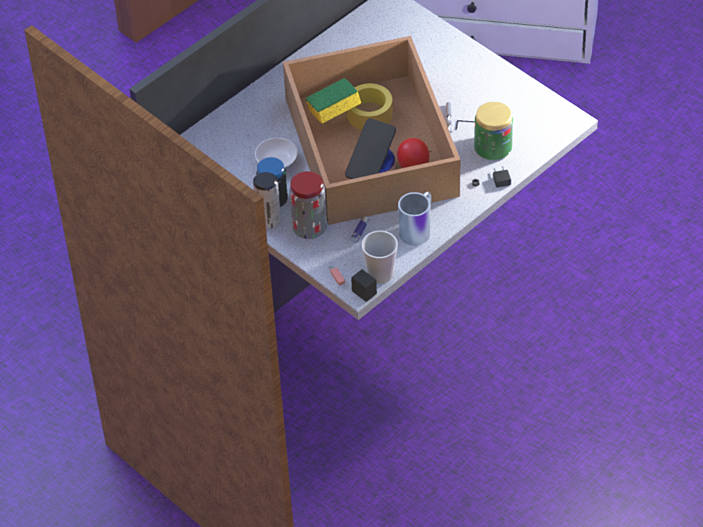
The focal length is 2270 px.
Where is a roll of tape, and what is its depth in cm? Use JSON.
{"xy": [373, 96], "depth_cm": 517.2}
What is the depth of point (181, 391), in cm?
507.6
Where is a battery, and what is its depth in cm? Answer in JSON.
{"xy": [359, 229], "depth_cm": 492.1}
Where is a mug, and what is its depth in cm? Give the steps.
Position in the image: (414, 218)
Edges: (414, 192), (414, 245)
Apparent size = 245 - 192 = 53 px
Real size ~ 11.4 cm
Distance = focal length * real size / apparent size = 2270 * 11.4 / 53 = 488.3 cm
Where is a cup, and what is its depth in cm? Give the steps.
Position in the image: (380, 255)
Edges: (379, 230), (379, 282)
Apparent size = 282 - 230 = 52 px
Real size ~ 11.1 cm
Distance = focal length * real size / apparent size = 2270 * 11.1 / 52 = 484.6 cm
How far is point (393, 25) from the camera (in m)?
5.352
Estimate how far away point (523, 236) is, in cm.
605.7
